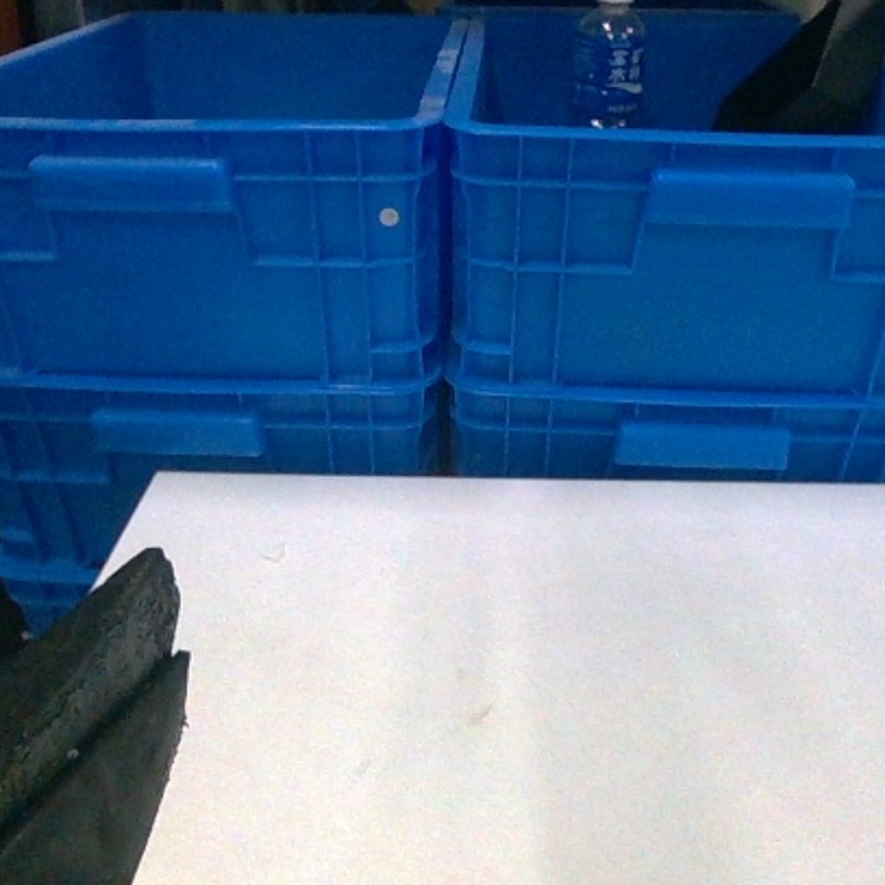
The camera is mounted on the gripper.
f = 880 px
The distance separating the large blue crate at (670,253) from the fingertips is sixteen inches.
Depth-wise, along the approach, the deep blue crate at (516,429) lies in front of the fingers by fifteen inches.
